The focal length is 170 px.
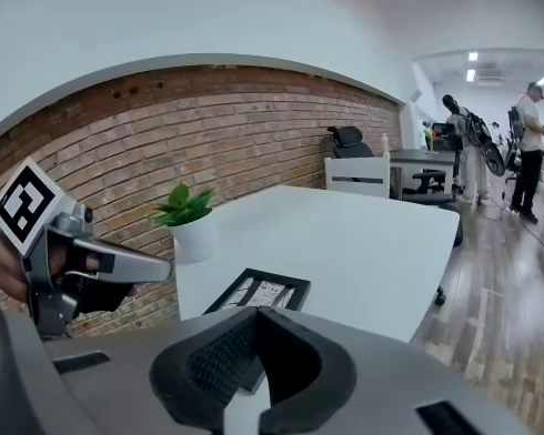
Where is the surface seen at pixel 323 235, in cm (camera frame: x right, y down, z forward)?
(11.4, 4.0, 36.2)

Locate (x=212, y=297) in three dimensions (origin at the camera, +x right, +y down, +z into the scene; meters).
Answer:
(-0.095, 0.130, 0.244)

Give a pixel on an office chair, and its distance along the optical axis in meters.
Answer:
[350, 144], 1.055 meters

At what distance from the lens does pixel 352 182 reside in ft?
2.850

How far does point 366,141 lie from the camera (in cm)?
150.7

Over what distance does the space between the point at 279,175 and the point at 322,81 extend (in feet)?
2.787

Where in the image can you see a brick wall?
[233,113]

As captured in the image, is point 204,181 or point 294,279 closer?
point 294,279

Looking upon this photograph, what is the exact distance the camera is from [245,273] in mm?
268

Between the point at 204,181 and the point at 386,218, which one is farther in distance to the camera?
the point at 204,181

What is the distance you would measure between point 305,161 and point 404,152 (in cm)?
139.2

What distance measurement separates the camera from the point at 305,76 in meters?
0.968

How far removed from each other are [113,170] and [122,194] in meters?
0.110

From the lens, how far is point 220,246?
1.315 feet

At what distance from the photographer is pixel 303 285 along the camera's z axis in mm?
222

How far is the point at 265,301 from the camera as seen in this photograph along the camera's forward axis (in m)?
0.215

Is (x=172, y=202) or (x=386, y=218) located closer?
(x=172, y=202)

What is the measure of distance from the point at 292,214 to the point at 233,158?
49.2cm

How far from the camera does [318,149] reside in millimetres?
1132
